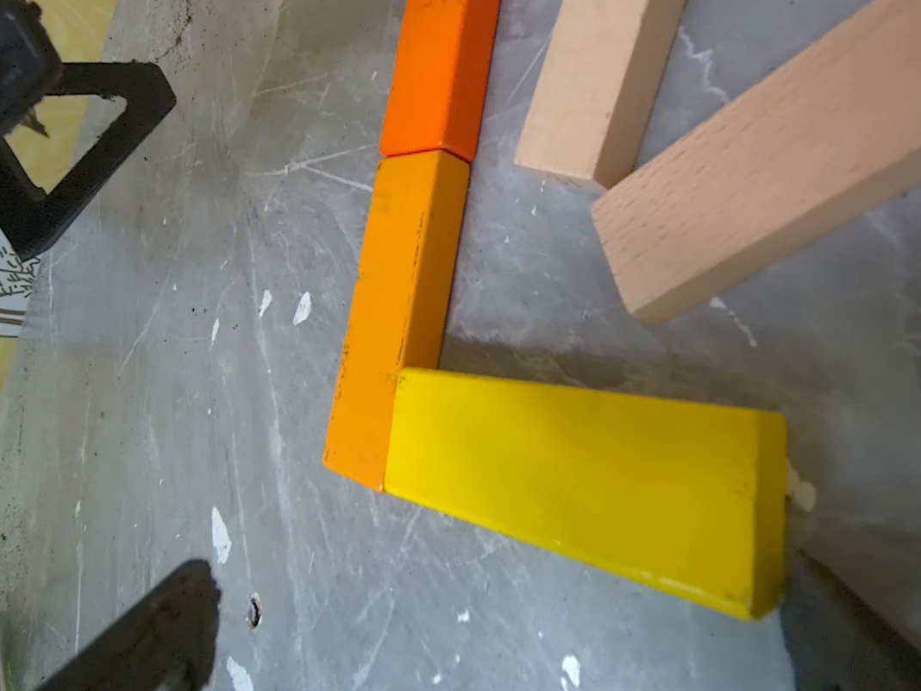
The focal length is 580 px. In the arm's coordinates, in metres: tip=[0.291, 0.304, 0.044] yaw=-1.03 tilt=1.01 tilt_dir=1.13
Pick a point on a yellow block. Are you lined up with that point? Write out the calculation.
Yellow block: pixel (581, 474)
Where the gripper would land if lowered vertically: (609, 568)
Offset right in the picture ≈ 0.004 m
Offset up in the picture ≈ 0.017 m
Picture right, in the arm's axes = (cos(yaw), sin(yaw)) = (cos(-1.03), sin(-1.03)) = (0.515, -0.857)
Picture up, in the arm's axes = (-sin(yaw), cos(yaw)) = (0.857, 0.515)
Move = offset right · picture right + offset up · picture up = 0.004 · (0.515, -0.857) + 0.017 · (0.857, 0.515) = (0.017, 0.005) m
Goal = tip + move = (0.291, 0.304) + (0.017, 0.005) = (0.308, 0.309) m
Length of the move = √(0.017² + 0.005²) = 0.018 m
Lined up (within 0.02 m)? 0.018 < 0.02, so yes
